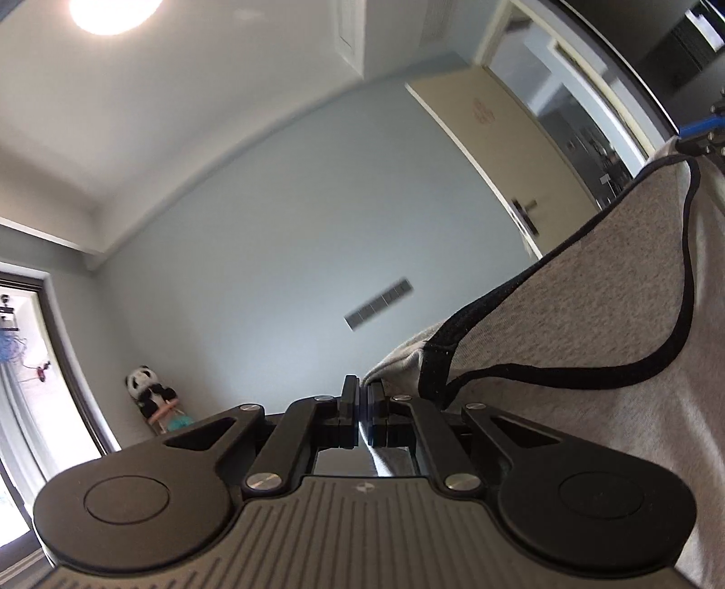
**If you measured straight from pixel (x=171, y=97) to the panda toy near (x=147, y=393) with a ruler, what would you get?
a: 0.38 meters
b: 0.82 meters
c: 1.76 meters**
c

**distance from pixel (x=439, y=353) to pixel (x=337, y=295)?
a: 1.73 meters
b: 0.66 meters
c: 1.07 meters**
a

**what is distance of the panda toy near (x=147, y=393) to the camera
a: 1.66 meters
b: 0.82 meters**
a

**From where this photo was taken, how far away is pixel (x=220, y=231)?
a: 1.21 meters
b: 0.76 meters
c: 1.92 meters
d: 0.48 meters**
c

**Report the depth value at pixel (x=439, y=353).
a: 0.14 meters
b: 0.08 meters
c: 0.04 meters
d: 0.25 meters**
a

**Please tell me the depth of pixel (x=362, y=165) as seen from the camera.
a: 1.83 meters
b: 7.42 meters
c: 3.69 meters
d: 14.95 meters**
a

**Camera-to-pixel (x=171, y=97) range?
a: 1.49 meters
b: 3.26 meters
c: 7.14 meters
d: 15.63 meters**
a

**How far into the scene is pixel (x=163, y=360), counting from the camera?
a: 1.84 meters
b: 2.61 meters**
a

